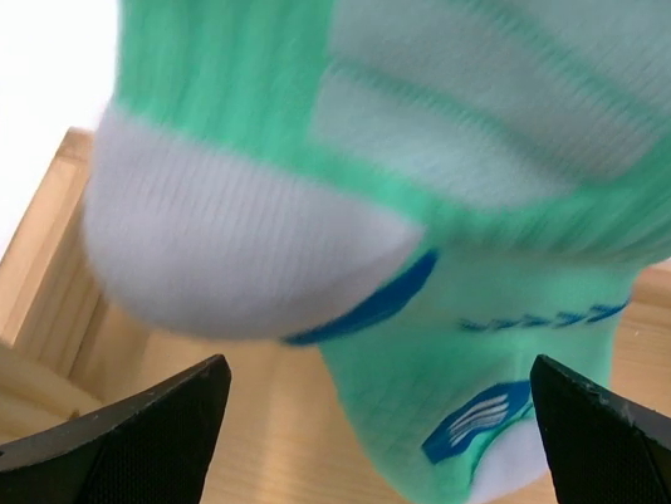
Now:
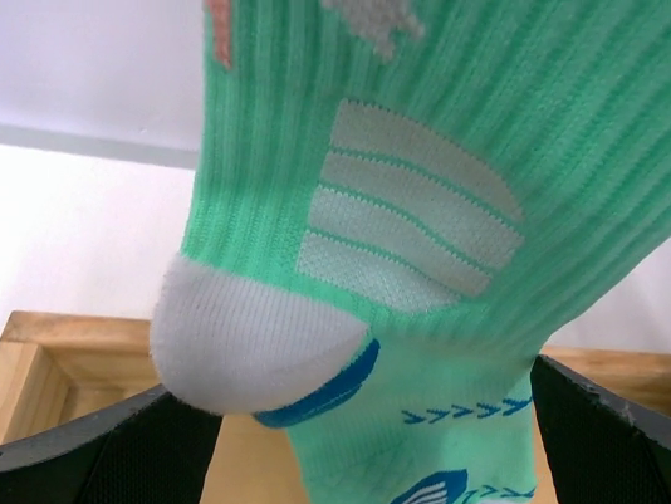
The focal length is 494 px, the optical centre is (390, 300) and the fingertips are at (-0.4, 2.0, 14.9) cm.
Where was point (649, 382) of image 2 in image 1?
out of view
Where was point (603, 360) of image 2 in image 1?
out of view
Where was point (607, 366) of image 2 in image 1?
out of view
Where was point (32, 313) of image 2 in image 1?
[85, 131]
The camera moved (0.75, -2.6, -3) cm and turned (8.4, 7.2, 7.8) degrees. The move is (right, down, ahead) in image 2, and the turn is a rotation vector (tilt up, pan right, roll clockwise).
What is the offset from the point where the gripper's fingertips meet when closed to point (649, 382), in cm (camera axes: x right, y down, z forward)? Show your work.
In image 1: out of view, so can't triangulate
Depth by eye ≈ 29.7 cm
Right of the camera = (x − centre x) × depth ÷ focal length = (649 − 390) × 29.7 ÷ 494 = 15.6 cm
Down from the camera = (y − centre y) × depth ÷ focal length = (382 − 300) × 29.7 ÷ 494 = 4.9 cm
Offset = (right, down, depth) − fingertips = (15.6, 4.9, 29.7) − (-0.4, 2.0, 14.9) = (16.0, 2.9, 14.8) cm
Between the fingers? no
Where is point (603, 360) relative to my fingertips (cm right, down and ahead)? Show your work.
In image 1: out of view, so can't triangulate
Depth by eye ≈ 28.3 cm
Right of the camera = (x − centre x) × depth ÷ focal length = (603 − 390) × 28.3 ÷ 494 = 12.2 cm
Down from the camera = (y − centre y) × depth ÷ focal length = (360 − 300) × 28.3 ÷ 494 = 3.4 cm
Offset = (right, down, depth) − fingertips = (12.2, 3.4, 28.3) − (-0.4, 2.0, 14.9) = (12.6, 1.4, 13.4) cm
Between the fingers? no
